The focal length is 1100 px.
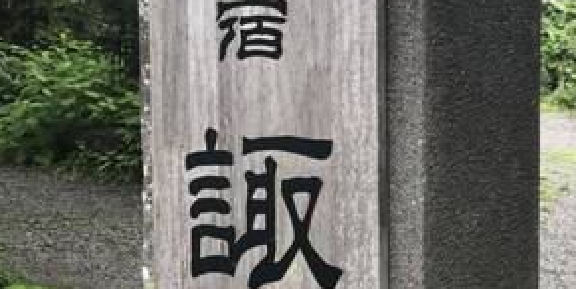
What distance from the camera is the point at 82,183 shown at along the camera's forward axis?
10.4m

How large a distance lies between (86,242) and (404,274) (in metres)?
6.33

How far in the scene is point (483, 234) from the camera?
2.08m

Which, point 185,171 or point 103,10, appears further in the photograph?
point 103,10

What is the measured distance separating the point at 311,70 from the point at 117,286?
5.13 metres

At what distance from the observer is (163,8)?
211 cm

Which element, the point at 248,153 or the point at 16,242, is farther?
the point at 16,242

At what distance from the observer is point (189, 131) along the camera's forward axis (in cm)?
210

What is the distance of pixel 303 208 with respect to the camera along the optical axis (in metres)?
2.00

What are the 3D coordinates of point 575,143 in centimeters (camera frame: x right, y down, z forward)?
(345, -1, 1308)

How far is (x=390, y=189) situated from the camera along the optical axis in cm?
196

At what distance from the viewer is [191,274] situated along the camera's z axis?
2.12m

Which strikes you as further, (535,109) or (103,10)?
(103,10)

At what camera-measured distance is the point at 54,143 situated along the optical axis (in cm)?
1133

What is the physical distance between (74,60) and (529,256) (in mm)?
10704

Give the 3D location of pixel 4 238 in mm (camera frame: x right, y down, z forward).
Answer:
(-2078, 688, 8195)

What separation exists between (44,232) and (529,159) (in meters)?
6.64

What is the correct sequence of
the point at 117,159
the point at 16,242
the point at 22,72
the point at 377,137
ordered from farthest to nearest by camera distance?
the point at 22,72
the point at 117,159
the point at 16,242
the point at 377,137

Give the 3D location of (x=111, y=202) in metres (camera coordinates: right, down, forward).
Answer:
(-1.51, 0.50, 9.53)

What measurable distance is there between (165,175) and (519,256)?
2.38 feet

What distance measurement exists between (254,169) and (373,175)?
0.78ft

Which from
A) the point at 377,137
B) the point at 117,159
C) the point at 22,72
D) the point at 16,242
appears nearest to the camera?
the point at 377,137

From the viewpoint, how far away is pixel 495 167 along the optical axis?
2097 millimetres
